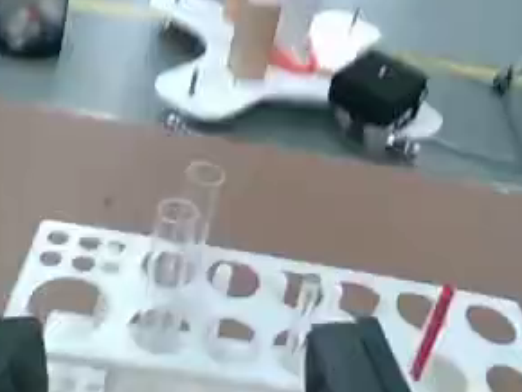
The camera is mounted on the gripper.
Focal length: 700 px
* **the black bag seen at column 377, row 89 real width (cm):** 25.2
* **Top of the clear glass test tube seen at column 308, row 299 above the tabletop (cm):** 9.5
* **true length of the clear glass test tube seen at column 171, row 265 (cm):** 5.8
